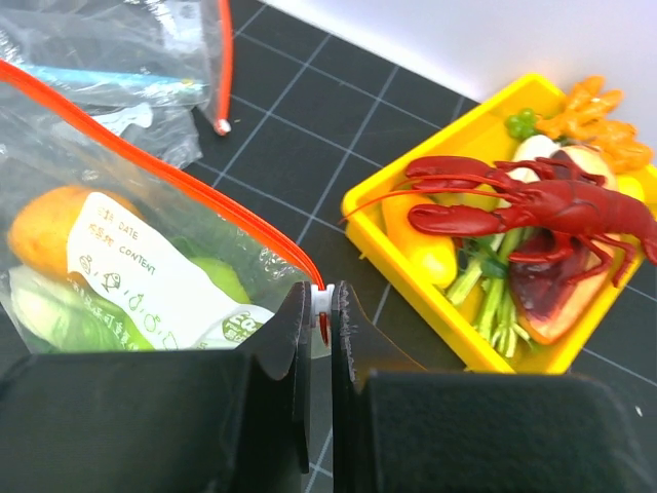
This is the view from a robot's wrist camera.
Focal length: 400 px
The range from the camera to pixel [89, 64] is 0.424 m.
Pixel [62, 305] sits 0.226 m from the camera.
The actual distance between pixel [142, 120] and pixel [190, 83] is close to 0.072 m.
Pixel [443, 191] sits 0.383 m from the camera.
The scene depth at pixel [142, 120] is 0.420 m.
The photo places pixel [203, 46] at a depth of 0.493 m.
